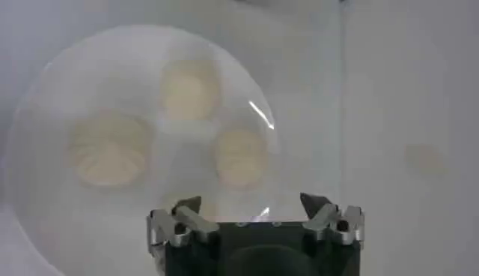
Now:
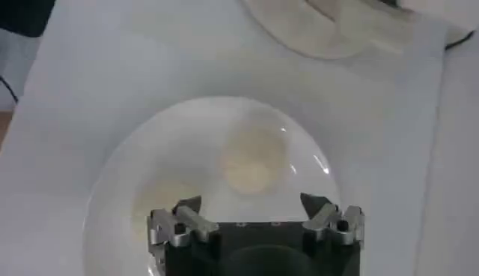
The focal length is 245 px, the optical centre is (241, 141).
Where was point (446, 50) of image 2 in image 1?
[341, 2]
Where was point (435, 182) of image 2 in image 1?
[347, 109]
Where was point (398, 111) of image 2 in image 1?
[312, 50]
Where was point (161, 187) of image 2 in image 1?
[96, 123]
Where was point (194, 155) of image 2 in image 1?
[128, 89]
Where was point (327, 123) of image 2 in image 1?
[254, 60]
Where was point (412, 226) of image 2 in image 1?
[335, 147]
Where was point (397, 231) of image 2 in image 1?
[324, 152]
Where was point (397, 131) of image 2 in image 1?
[313, 68]
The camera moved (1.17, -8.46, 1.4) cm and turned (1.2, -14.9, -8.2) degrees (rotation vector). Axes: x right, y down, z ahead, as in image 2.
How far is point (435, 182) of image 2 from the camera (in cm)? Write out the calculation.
Match in image 1: (347, 109)
Lens distortion: small
Without the rotation = (347, 109) rotated by (-1.2, 14.9, 8.2) degrees = (438, 132)
Parallax in y = 132 − 182 = -50 px
Pixels from centre = 132 − 141 = -9 px
Depth = (focal length × move down − pixels from centre × move ahead) / parallax = (245 × (-8.46) − (-9) × 1.4) / (-50) = (-2072.7 − (-12.6)) / (-50) = -2060.1 / (-50) = 41.2 cm
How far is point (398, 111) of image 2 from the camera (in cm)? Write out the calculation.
Match in image 1: (312, 50)
Lens distortion: small
Without the rotation = (312, 50) rotated by (-1.2, 14.9, 8.2) degrees = (402, 62)
Parallax in y = 62 − 111 = -49 px
Pixels from centre = 62 − 141 = -79 px
Depth = (focal length × move down − pixels from centre × move ahead) / parallax = (245 × (-8.46) − (-79) × 1.4) / (-49) = (-2072.7 − (-110.6)) / (-49) = -1962.1 / (-49) = 40.0 cm
